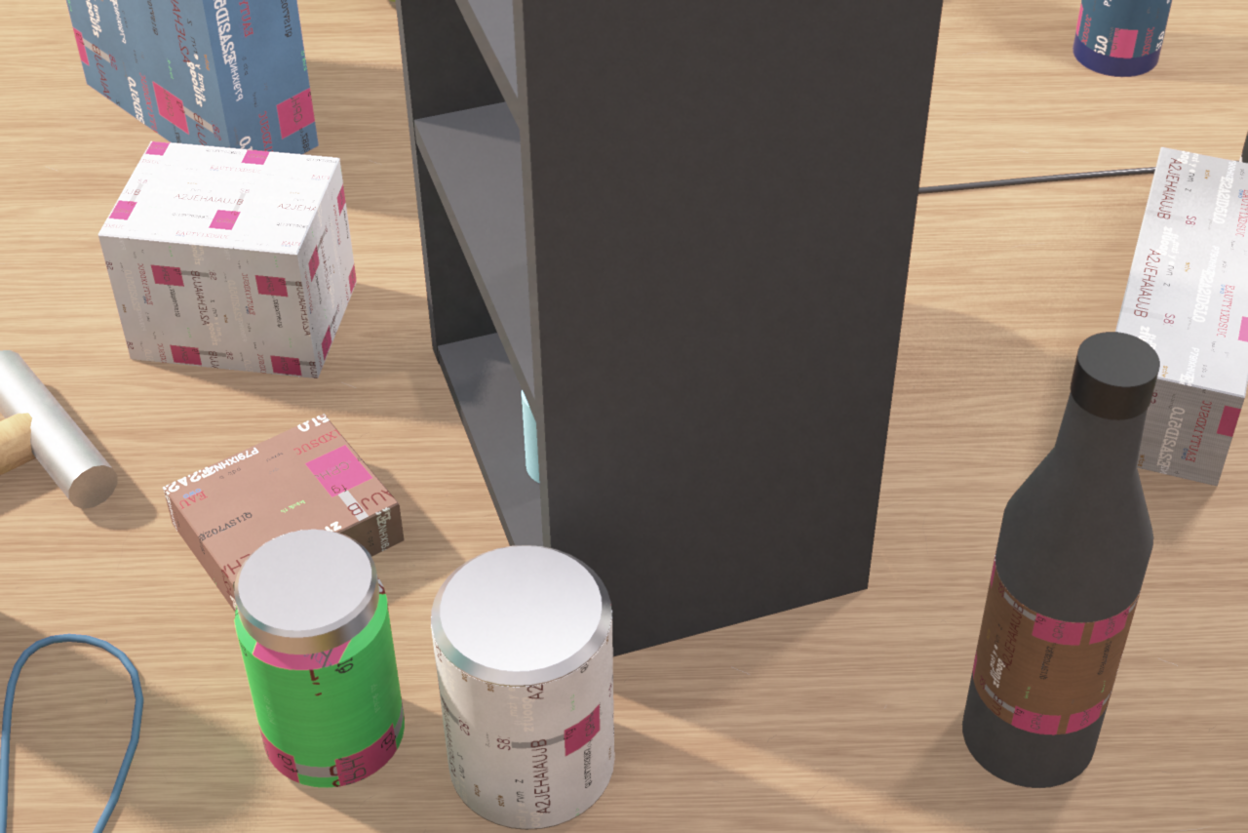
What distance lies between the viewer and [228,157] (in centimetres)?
101.9

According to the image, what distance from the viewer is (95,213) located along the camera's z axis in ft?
3.703

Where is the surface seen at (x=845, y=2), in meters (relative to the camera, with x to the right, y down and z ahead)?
(0.079, -0.148, 0.669)

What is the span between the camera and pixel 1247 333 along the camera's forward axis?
948 mm

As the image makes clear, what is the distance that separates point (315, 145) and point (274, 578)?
464 millimetres

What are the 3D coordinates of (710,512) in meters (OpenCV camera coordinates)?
(0.038, 0.043, 0.836)

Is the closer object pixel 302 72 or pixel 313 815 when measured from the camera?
pixel 313 815

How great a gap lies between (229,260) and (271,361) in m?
0.070

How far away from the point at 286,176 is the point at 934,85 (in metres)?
0.446

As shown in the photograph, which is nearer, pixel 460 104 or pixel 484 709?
pixel 484 709

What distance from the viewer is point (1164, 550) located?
93.0 centimetres

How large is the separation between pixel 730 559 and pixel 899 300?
0.154 metres

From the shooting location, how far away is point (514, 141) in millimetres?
903

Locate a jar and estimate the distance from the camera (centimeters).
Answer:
(319, 657), 76.8 centimeters

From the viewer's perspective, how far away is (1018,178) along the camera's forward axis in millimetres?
1141

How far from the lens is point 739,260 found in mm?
738

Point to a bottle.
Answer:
[1066,577]

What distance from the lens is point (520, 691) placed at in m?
0.744

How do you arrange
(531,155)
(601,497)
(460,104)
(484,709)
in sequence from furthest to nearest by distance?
(460,104)
(601,497)
(484,709)
(531,155)
